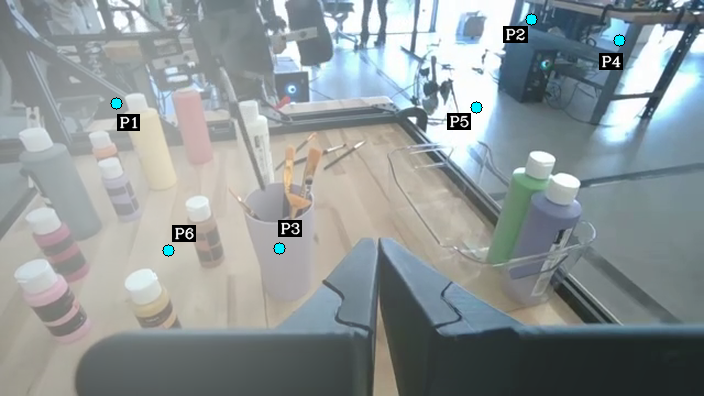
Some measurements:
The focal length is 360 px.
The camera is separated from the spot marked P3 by 0.39 m.
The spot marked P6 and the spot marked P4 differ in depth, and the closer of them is the spot marked P6.
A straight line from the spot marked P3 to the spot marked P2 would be 3.97 m long.
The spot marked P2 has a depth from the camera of 3.42 m.
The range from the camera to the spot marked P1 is 0.70 m.
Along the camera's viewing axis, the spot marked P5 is 3.14 m out.
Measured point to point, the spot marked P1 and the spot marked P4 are 3.59 m apart.
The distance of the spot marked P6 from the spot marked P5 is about 3.11 m.
